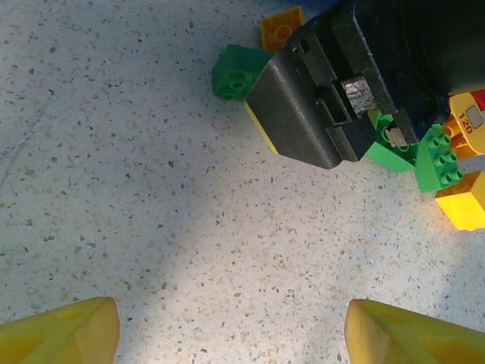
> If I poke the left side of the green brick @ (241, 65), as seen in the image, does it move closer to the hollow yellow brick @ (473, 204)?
yes
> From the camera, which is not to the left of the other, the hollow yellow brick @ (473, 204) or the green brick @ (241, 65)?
the hollow yellow brick
